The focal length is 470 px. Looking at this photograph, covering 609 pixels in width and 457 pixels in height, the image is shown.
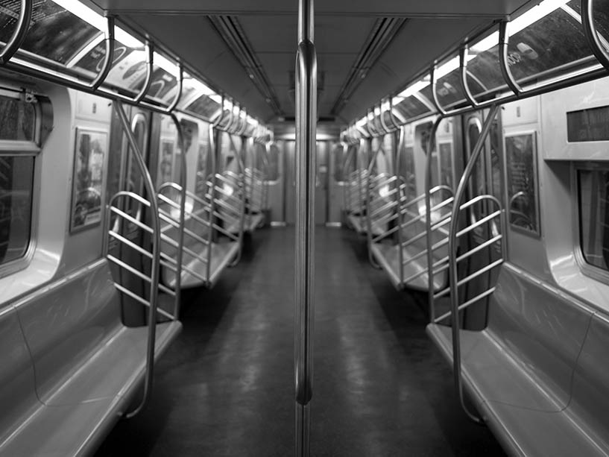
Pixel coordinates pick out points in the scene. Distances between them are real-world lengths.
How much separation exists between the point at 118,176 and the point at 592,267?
3.56m

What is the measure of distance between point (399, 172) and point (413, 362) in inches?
77.0

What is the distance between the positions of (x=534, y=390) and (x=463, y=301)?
5.16 ft

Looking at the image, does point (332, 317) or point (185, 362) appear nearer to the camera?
point (185, 362)

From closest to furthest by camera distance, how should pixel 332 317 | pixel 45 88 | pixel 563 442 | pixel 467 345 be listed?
pixel 563 442
pixel 45 88
pixel 467 345
pixel 332 317

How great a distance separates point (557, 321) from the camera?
274cm

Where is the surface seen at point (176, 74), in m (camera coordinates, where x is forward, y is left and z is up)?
(3.78, 1.02, 1.23)

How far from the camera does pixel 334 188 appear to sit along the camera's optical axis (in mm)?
13038

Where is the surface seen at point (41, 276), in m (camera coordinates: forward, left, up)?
(2.93, 1.63, -0.30)

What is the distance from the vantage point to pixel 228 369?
388cm

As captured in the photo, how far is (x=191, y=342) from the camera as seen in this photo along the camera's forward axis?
445 centimetres

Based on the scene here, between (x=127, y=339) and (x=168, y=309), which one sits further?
(x=168, y=309)

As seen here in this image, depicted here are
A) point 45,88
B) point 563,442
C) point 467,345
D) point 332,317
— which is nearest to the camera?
point 563,442

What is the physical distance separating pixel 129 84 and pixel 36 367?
7.13 feet

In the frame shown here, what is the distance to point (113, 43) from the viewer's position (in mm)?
1954

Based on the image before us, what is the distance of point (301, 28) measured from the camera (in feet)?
4.58

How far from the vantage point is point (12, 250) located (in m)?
2.85

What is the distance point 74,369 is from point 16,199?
1129 mm

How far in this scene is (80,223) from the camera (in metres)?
3.33

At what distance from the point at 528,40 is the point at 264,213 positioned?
10.3m

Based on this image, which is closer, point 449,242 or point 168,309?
point 449,242

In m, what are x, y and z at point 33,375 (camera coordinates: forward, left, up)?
(2.59, 1.48, -0.80)

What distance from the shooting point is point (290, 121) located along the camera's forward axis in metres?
10.7
